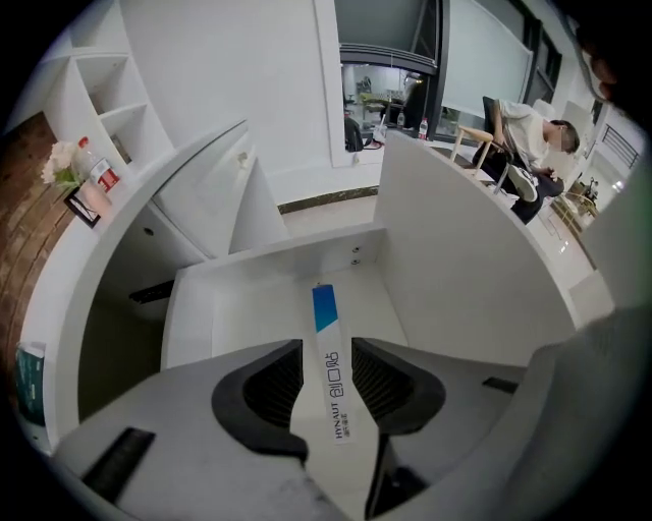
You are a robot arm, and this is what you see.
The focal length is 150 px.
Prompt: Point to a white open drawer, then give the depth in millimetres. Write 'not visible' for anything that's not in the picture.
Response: 246,305, 214 millimeters

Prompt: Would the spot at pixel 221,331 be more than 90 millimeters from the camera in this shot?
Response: yep

